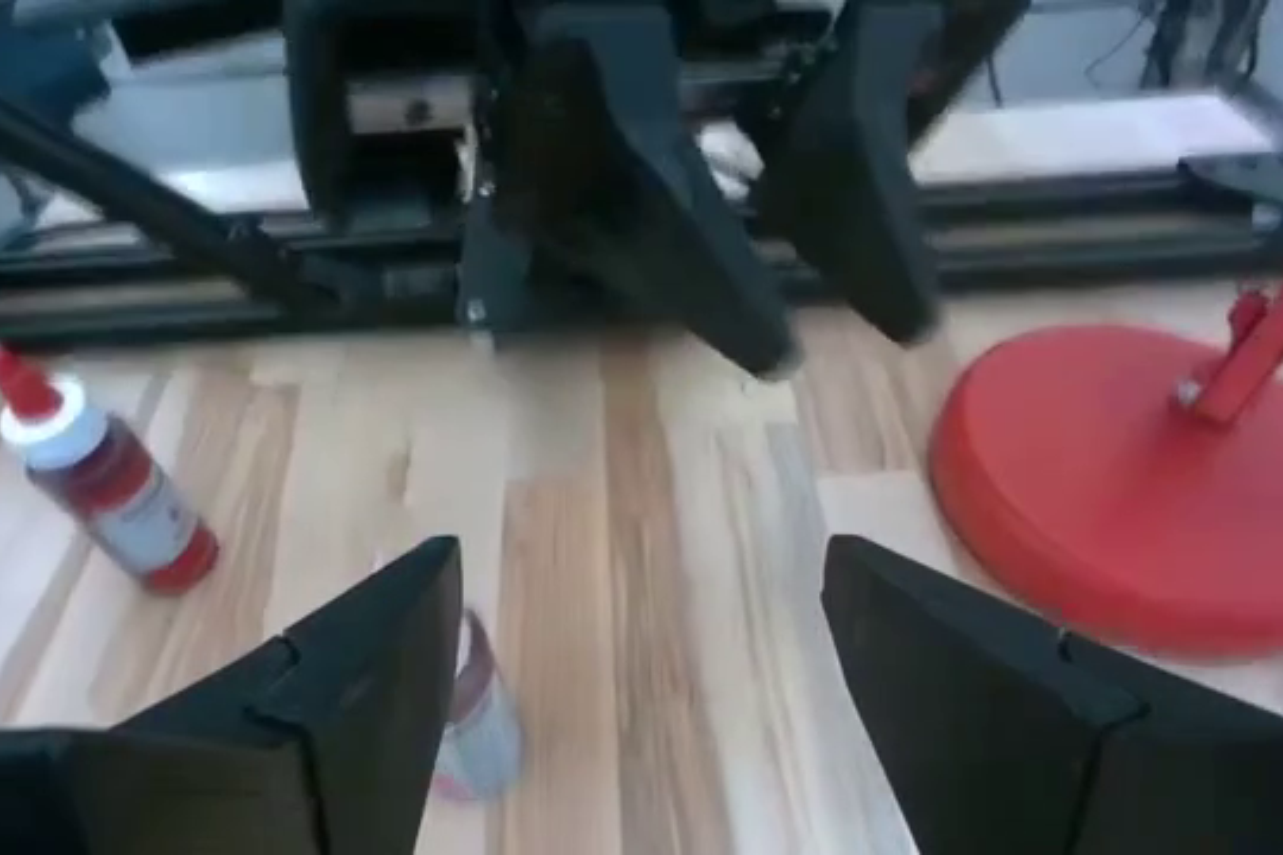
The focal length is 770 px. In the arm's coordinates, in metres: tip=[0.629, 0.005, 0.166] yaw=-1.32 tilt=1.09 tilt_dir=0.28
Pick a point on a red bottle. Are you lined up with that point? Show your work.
Red bottle: pixel (105, 485)
Going straight down, the gripper lands: below the image
Offset right in the image ≈ -0.175 m
Offset up in the image ≈ 0.100 m
Image right, in the arm's axes = (cos(yaw), sin(yaw)) = (cos(-1.32), sin(-1.32)) = (0.248, -0.969)
Image up, in the arm's axes = (-sin(yaw), cos(yaw)) = (0.969, 0.248)
Move = offset right × image right + offset up × image up = -0.175 × (0.248, -0.969) + 0.100 × (0.969, 0.248) = (0.054, 0.194) m
Goal = tip + move = (0.629, 0.005) + (0.054, 0.194) = (0.683, 0.199) m
Distance to move = √(0.054² + 0.194²) = 0.201 m
Lined up (within 0.02 m)? 0.201 ≥ 0.02, so no
